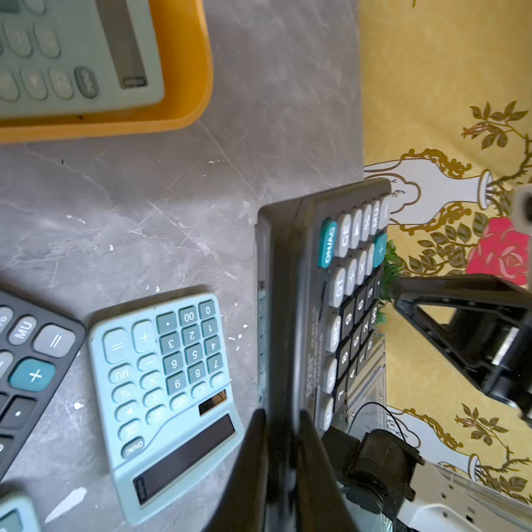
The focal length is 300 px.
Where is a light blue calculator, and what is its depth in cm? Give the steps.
Location: (172, 424)
Edge pixels: (102, 422), (232, 396)
Size in the image = sqrt((232 - 102)^2 + (422 - 396)^2) = 133 px
Physical size ≈ 12.2 cm
Depth = focal length * physical size / size in the image = 300 * 12.2 / 133 = 27.5 cm
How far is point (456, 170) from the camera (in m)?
0.568
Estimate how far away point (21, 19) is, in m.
0.171
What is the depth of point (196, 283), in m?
0.303
